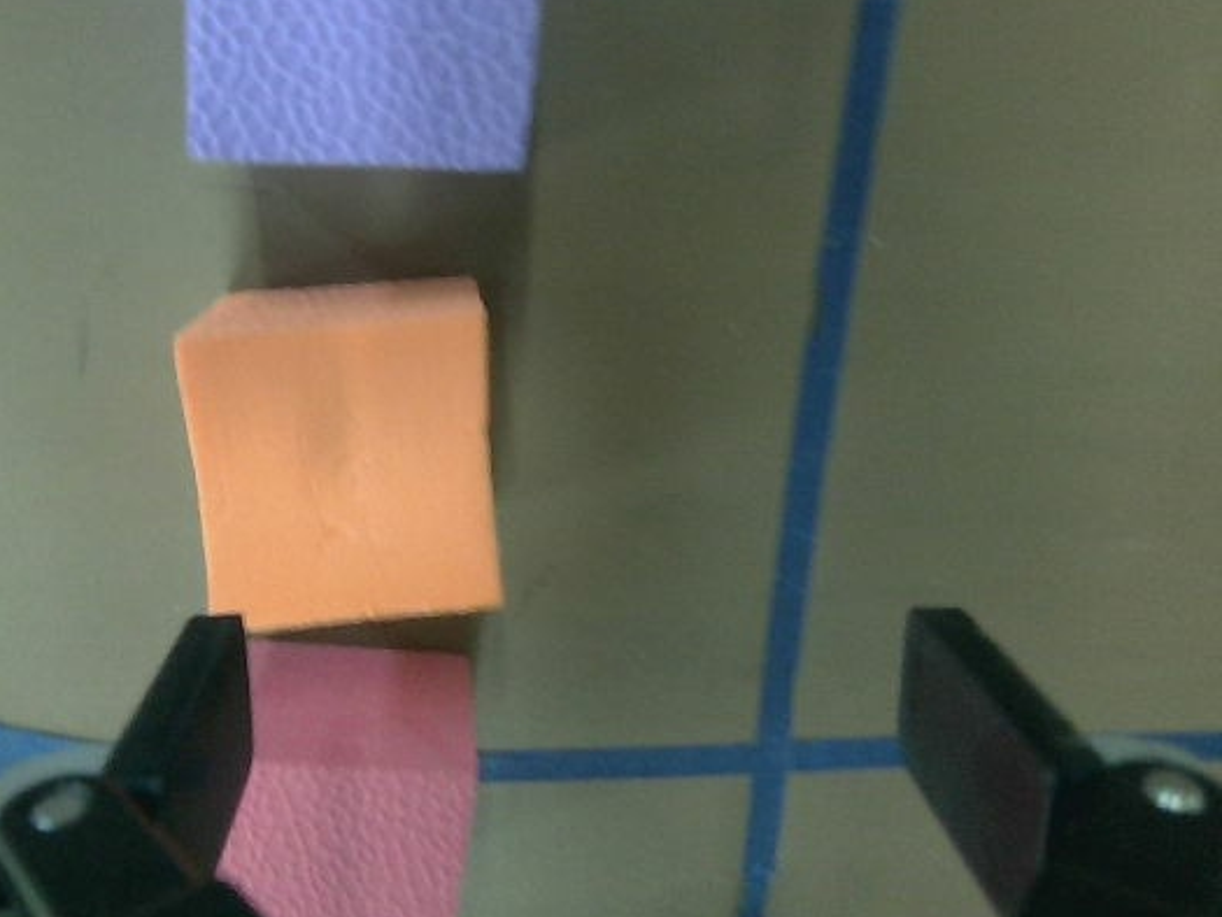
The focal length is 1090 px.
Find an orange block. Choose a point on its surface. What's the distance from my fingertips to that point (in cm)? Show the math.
Where the fingertips would meet: pixel (574, 640), depth ≈ 15.9 cm
Orange block: pixel (334, 401), depth ≈ 21.3 cm
Forward = object depth − fingertip depth = 21.3 − 15.9 = 5.4 cm
Right of the fingertips ≈ -4.3 cm
Down from the fingertips ≈ -3.4 cm
Straight-line distance = √(forward² + right² + down²) = √(5.4² + (-4.3)² + (-3.4)²) = 7.7 cm
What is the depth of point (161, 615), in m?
0.277
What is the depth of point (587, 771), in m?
0.298
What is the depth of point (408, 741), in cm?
25.4
